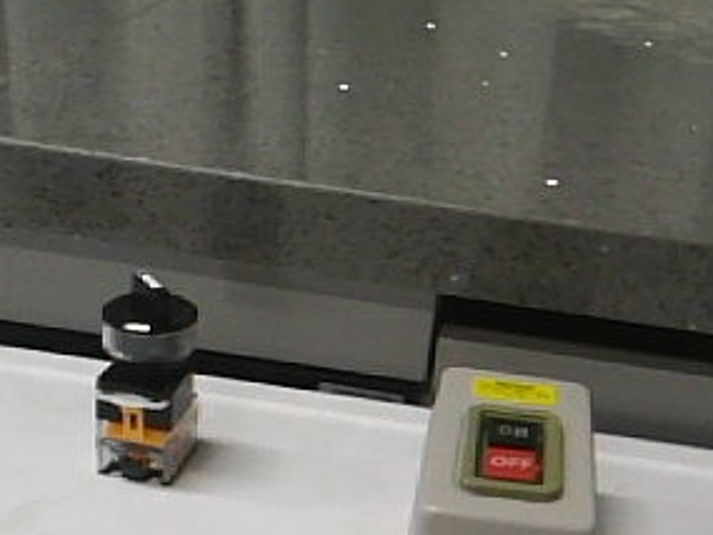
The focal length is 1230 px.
Query: please estimate depth for the spot at pixel <353, 191>
Result: 50.1 cm.
Query: Tell me the distance between the camera and the spot at pixel <301, 156>.
Result: 54.0 cm.
Query: At what distance from the camera does the spot at pixel <529, 251> appear?
Result: 49.5 cm.
Query: So how far away from us is the spot at pixel <43, 333> in this picture?
Result: 55.7 cm.
